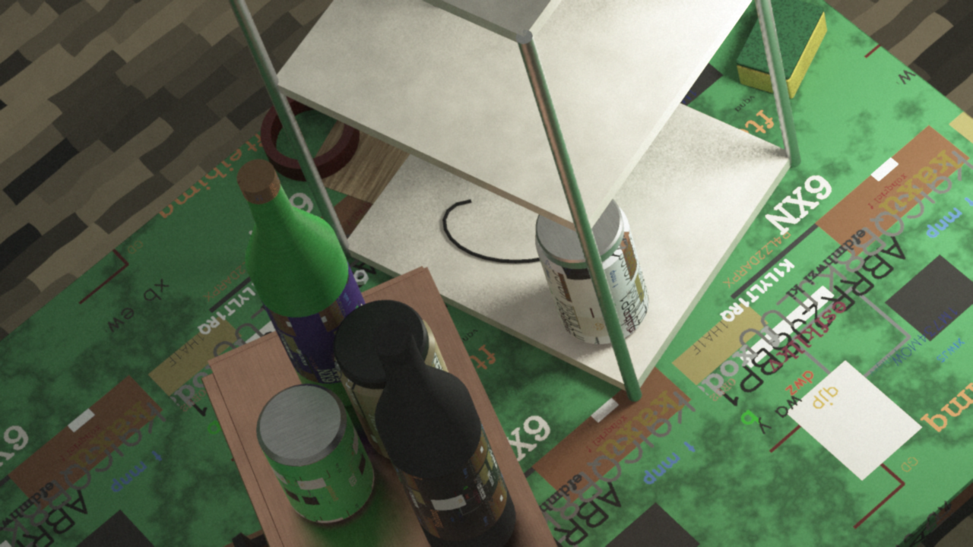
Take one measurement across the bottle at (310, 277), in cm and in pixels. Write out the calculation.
True size ≈ 7.5 cm
Opposite edges: (261, 301), (346, 260)
Size in pixels = √((346 - 261)² + (301 - 260)²) = 94 px
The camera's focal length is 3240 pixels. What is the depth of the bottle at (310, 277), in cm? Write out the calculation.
Distance from the camera = focal length × true size / size in pixels = 3240 × 7.5 / 94 = 258.5 cm
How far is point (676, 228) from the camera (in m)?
3.12
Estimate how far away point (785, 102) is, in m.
3.06
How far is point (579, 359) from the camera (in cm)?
307.0
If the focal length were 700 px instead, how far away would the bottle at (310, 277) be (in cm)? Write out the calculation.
Distance from the camera = focal length × true size / size in pixels = 700 × 7.5 / 94 = 55.9 cm
